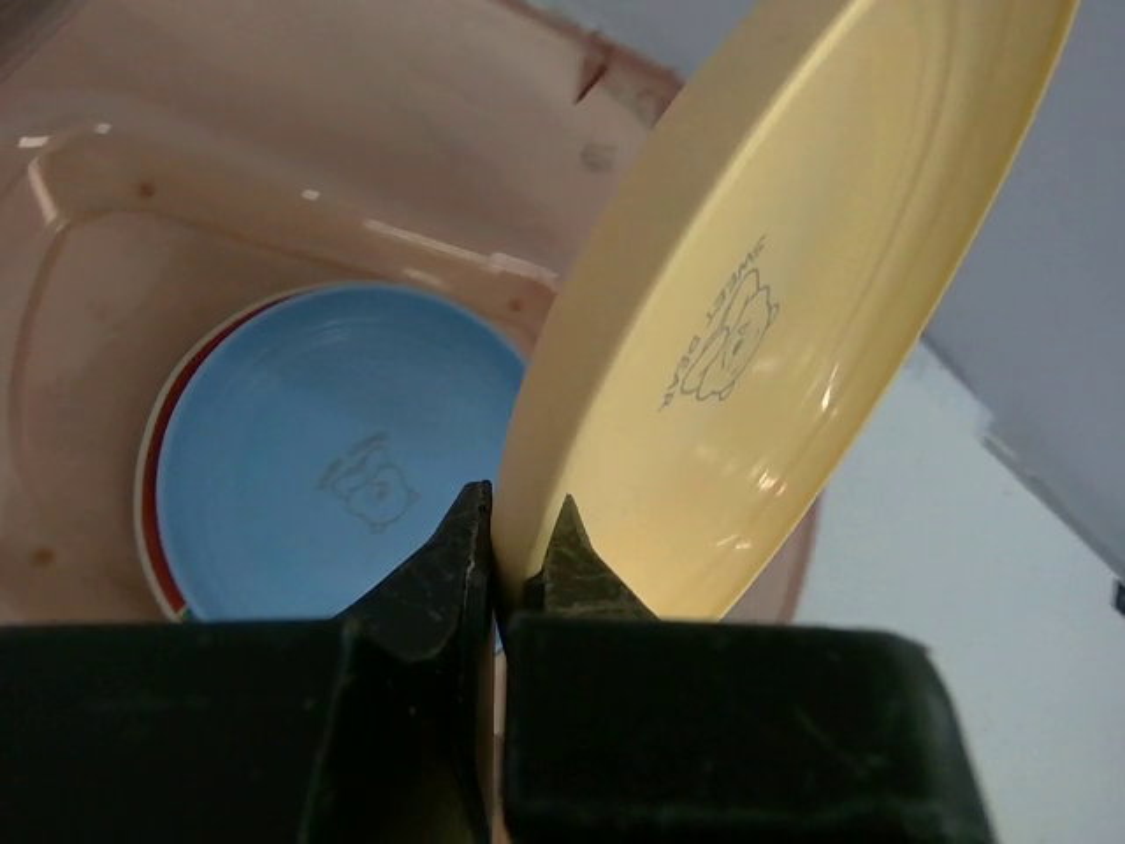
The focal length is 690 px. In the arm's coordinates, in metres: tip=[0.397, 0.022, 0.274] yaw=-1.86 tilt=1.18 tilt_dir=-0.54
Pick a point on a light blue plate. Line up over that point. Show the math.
Light blue plate: at (329, 431)
Where the gripper would land: (315, 548)
Error right in the image ≈ 0.003 m
Error up in the image ≈ 0.056 m
Image right, in the arm's axes = (cos(yaw), sin(yaw)) = (cos(-1.86), sin(-1.86)) = (-0.285, -0.958)
Image up, in the arm's axes = (-sin(yaw), cos(yaw)) = (0.958, -0.285)
Move = error right · image right + error up · image up = 0.003 · (-0.285, -0.958) + 0.056 · (0.958, -0.285) = (0.053, -0.019) m
New position = tip + move = (0.397, 0.022) + (0.053, -0.019) = (0.450, 0.003) m
Length of the move = √(0.053² + (-0.019)²) = 0.056 m
Lined up before moving (within 0.02 m)? 0.056 ≥ 0.02, so no
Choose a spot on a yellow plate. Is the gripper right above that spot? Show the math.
Yellow plate: at (763, 271)
Where the gripper would land: (315, 548)
Error right in the image ≈ 0.062 m
Error up in the image ≈ 0.062 m
Image right, in the arm's axes = (cos(yaw), sin(yaw)) = (cos(-1.86), sin(-1.86)) = (-0.285, -0.958)
Image up, in the arm's axes = (-sin(yaw), cos(yaw)) = (0.958, -0.285)
Move = error right · image right + error up · image up = 0.062 · (-0.285, -0.958) + 0.062 · (0.958, -0.285) = (0.042, -0.077) m
New position = tip + move = (0.397, 0.022) + (0.042, -0.077) = (0.439, -0.055) m
Length of the move = √(0.042² + (-0.077)²) = 0.088 m
Lined up (within 0.02 m)? 0.088 ≥ 0.02, so no
